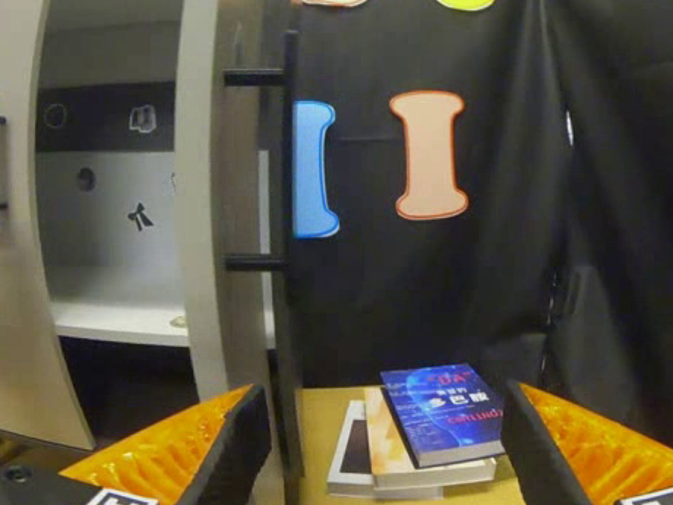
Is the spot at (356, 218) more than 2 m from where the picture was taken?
no

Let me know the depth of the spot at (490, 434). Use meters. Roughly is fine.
Seen from the camera, the spot at (490, 434) lies at a depth of 0.59 m.

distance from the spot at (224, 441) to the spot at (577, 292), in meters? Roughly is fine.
Taking depth into account, the spot at (224, 441) and the spot at (577, 292) are 0.99 m apart.

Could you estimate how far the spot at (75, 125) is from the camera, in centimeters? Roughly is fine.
The camera is separated from the spot at (75, 125) by 66 cm.

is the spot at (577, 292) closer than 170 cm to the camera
yes

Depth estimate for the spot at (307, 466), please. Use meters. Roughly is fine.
In camera coordinates, the spot at (307, 466) has a depth of 0.67 m.

